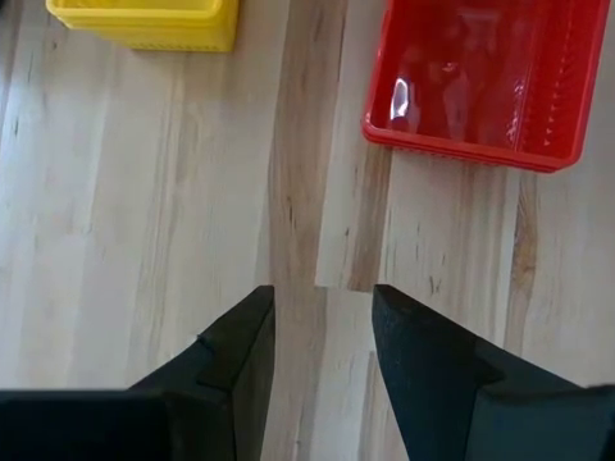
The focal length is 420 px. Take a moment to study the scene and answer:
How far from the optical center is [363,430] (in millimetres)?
289

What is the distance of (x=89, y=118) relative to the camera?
32.4cm

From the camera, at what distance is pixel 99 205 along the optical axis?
0.32 m

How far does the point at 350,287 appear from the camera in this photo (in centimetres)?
29.8

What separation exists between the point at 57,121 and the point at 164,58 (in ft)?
0.33

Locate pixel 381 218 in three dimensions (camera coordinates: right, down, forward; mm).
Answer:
(52, -9, 299)

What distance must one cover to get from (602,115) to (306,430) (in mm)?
301

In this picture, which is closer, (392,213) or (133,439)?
(133,439)

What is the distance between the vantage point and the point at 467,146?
9.37 inches

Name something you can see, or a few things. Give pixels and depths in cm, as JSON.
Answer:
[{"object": "red basket", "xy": [481, 77], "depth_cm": 29.7}]

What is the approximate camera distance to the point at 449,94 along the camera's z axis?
0.30 m

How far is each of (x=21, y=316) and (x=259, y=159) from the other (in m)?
0.23

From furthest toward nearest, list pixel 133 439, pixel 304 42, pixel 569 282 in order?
1. pixel 304 42
2. pixel 569 282
3. pixel 133 439

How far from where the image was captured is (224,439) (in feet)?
0.18

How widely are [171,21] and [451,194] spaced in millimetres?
217

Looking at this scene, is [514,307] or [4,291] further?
[4,291]

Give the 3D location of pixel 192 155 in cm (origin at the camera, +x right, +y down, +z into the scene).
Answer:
(-8.8, -5.7, 31.5)

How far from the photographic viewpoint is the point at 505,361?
6.7 centimetres
